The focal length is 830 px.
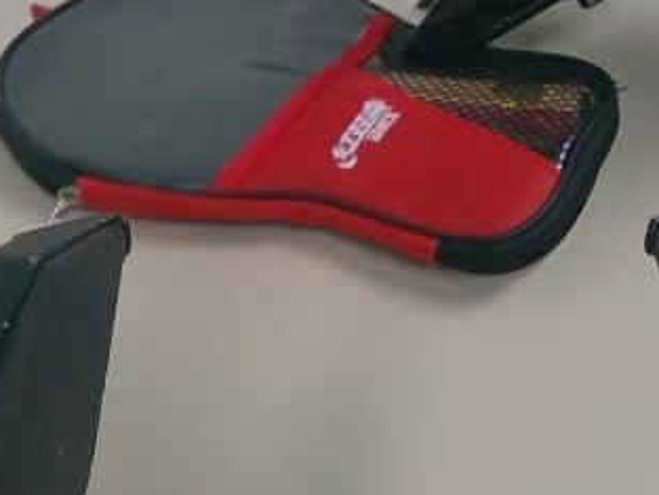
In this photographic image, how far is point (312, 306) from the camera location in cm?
30.0

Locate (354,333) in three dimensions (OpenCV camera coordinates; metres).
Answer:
(0.008, 0.029, 0.290)

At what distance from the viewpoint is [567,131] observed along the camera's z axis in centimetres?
32.3

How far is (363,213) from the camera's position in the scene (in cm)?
30.5

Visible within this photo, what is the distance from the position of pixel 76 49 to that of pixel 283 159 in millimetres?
144

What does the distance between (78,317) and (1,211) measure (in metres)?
0.289

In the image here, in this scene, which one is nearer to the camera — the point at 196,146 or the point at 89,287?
the point at 89,287

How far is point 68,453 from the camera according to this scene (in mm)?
81

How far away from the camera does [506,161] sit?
0.315 metres

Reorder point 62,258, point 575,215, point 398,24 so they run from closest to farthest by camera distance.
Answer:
point 62,258
point 575,215
point 398,24

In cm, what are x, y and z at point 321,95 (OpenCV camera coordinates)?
(-0.4, -6.6, 35.4)

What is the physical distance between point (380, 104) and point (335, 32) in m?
0.061

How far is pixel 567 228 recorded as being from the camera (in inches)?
11.90

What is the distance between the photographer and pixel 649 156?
1.100ft

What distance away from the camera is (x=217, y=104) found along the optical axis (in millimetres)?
361

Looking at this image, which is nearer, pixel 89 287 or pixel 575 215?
pixel 89 287

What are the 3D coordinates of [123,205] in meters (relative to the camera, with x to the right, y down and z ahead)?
(-0.082, -0.017, 0.328)

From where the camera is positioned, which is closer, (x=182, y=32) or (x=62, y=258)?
(x=62, y=258)

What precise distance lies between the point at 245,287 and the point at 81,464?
22.4cm

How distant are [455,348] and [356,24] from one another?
177 mm

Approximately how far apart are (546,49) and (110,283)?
33.3cm

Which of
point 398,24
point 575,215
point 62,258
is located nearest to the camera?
point 62,258

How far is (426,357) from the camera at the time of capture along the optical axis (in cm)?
28.0
